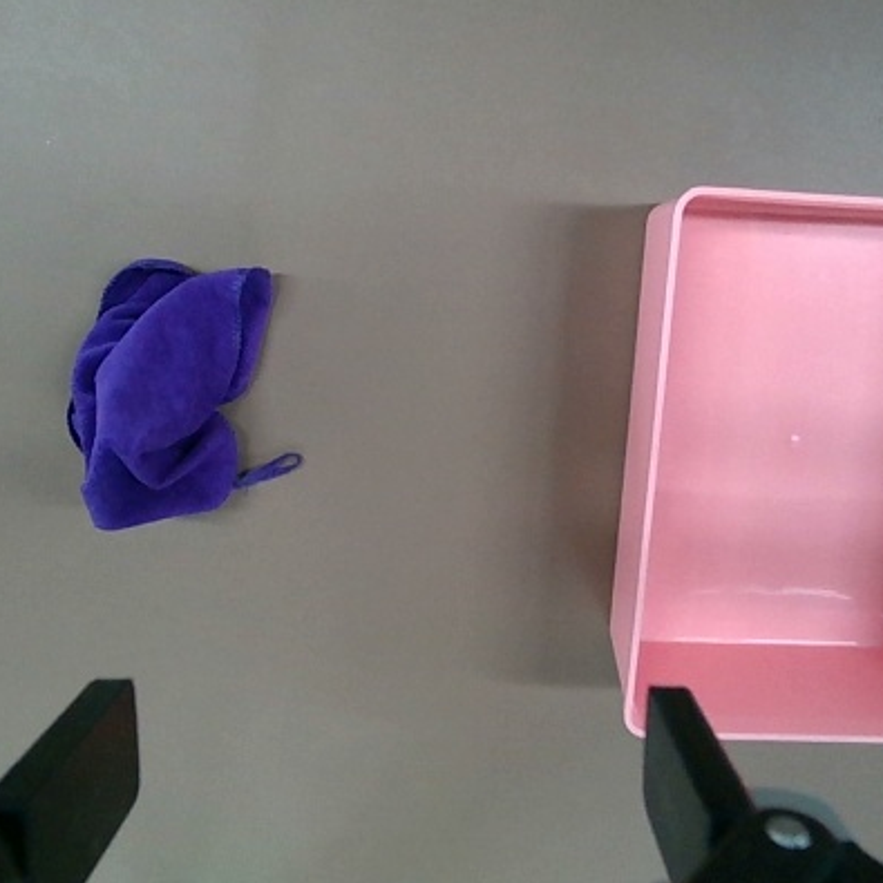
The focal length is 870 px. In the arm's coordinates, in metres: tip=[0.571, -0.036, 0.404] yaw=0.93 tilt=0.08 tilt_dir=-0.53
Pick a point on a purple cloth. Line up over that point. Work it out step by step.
Purple cloth: at (171, 349)
Where the gripper would land: (429, 361)
Offset right in the picture: about -0.151 m
Offset up in the picture: about 0.017 m
Picture right, in the arm's axes = (cos(yaw), sin(yaw)) = (cos(0.93), sin(0.93)) = (0.598, 0.802)
Picture up, in the arm's axes = (-sin(yaw), cos(yaw)) = (-0.802, 0.598)
Move = offset right * picture right + offset up * picture up = -0.151 * (0.598, 0.802) + 0.017 * (-0.802, 0.598) = (-0.104, -0.111) m
Goal = tip + move = (0.571, -0.036) + (-0.104, -0.111) = (0.467, -0.147) m
Distance to move = sqrt((-0.104)^2 + (-0.111)^2) = 0.152 m
Lined up before moving (within 0.02 m)? 0.152 >= 0.02, so no
